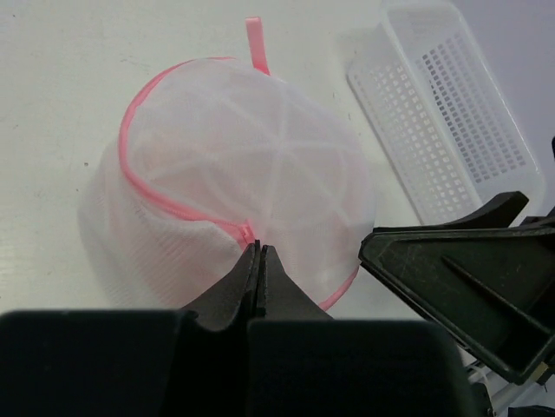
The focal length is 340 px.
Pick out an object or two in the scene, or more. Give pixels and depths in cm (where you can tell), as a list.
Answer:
- basket (451, 130)
- zipper (185, 211): 16.1 cm

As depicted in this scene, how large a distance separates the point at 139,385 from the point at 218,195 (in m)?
0.14

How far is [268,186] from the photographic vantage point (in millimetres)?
169

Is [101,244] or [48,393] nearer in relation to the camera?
[48,393]

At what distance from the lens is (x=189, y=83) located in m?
0.18

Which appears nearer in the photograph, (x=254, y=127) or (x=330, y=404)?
(x=330, y=404)

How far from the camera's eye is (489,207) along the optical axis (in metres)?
0.21

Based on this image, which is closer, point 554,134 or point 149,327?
point 149,327

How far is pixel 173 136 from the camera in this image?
0.17m

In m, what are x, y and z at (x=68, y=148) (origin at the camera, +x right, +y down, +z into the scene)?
(-0.163, -0.049, 0.265)

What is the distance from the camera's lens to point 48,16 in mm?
283

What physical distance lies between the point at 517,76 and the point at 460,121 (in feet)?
0.37

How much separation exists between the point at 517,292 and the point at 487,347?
2.7cm

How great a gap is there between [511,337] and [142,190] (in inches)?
6.97

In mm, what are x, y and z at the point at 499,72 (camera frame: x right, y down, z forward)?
(400, -247, 600)

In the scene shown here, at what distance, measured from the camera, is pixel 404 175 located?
0.49 metres

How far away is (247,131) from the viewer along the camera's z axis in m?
0.17

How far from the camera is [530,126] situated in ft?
1.87
